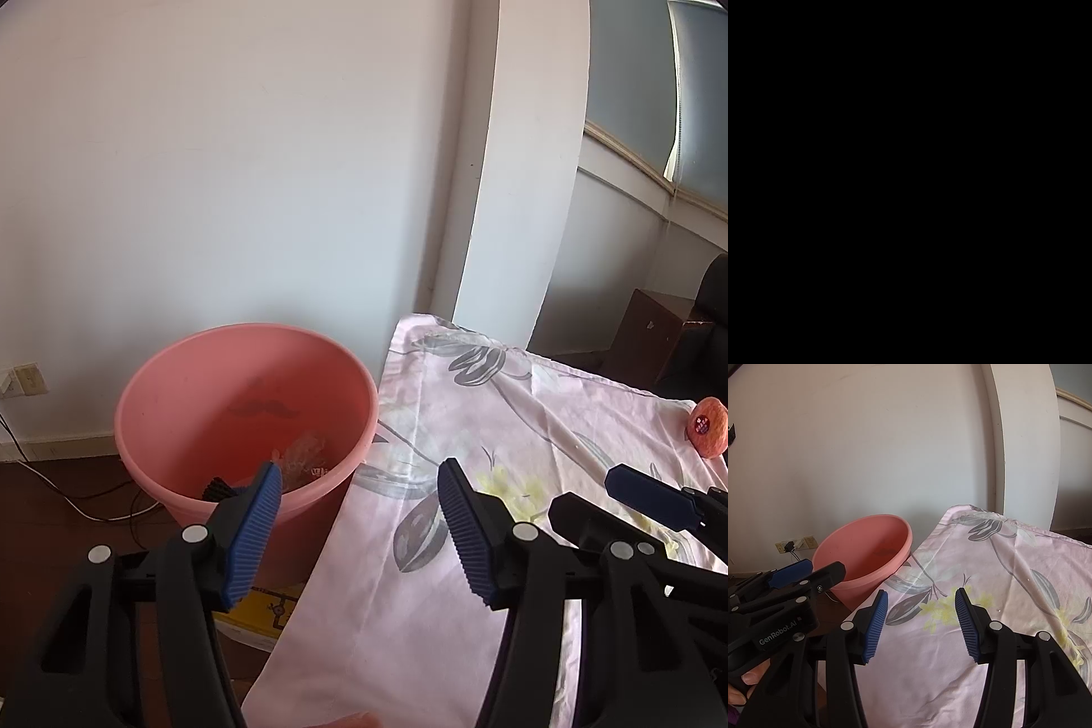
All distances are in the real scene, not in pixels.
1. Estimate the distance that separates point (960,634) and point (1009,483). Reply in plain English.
Straight line: 22.6 in.
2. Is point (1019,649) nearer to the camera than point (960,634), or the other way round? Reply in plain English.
Point (1019,649) is closer to the camera.
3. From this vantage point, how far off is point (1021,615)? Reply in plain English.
I'd estimate 7.1 in.
